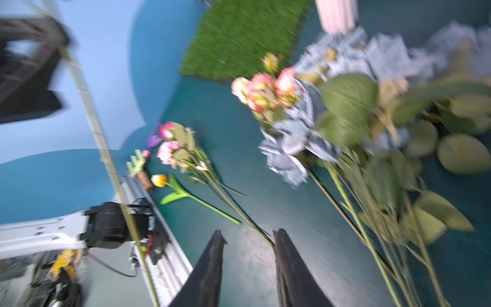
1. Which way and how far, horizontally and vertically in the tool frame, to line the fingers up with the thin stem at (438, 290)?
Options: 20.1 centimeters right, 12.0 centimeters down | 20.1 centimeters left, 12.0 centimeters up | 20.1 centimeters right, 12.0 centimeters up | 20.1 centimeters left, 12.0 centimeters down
20.1 centimeters right, 12.0 centimeters down
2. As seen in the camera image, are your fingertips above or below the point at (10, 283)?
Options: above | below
above
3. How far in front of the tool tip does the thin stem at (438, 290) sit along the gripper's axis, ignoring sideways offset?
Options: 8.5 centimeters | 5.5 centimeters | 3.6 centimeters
3.6 centimeters
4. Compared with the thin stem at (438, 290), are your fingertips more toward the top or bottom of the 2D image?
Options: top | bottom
top
